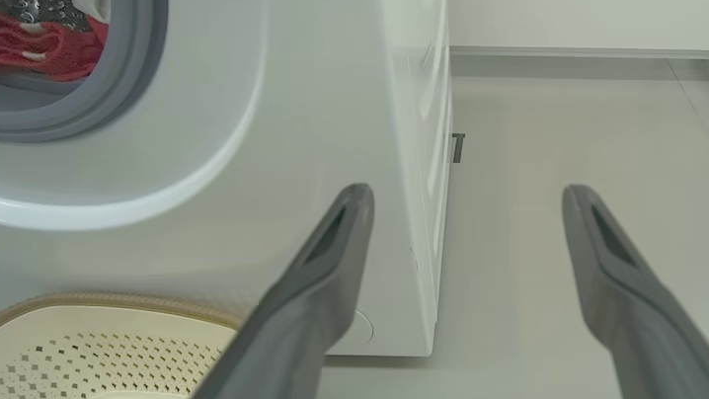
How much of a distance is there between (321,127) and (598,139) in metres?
0.580

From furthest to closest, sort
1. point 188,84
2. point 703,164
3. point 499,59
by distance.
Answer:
point 499,59 > point 703,164 > point 188,84

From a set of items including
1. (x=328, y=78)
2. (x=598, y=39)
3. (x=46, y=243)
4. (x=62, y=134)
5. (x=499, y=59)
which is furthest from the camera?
(x=499, y=59)

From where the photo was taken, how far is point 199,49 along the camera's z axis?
0.972 feet

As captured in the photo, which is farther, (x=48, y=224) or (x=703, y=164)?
(x=703, y=164)

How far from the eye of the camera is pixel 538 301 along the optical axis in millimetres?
531

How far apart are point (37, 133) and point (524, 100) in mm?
693

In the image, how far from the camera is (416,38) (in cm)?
33.8

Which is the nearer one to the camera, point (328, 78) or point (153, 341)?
point (328, 78)

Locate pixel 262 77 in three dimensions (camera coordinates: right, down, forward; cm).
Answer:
(-5.2, -6.9, 28.4)

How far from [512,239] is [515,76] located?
1.339 ft

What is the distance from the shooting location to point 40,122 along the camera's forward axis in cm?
36.2

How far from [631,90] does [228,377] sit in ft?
3.018

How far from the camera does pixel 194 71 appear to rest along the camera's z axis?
1.012ft

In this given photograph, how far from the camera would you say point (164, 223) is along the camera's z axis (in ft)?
1.276

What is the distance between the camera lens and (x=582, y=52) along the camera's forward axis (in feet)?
2.637

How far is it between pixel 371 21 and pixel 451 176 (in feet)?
1.570

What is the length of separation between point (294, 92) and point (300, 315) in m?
0.226

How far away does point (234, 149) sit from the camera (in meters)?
0.327

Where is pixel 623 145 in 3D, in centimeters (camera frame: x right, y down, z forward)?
(41.5, -8.1, 69.6)

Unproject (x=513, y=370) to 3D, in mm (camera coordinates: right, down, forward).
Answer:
(157, 170, 480)

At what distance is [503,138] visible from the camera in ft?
2.465

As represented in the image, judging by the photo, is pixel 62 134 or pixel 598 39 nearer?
pixel 62 134
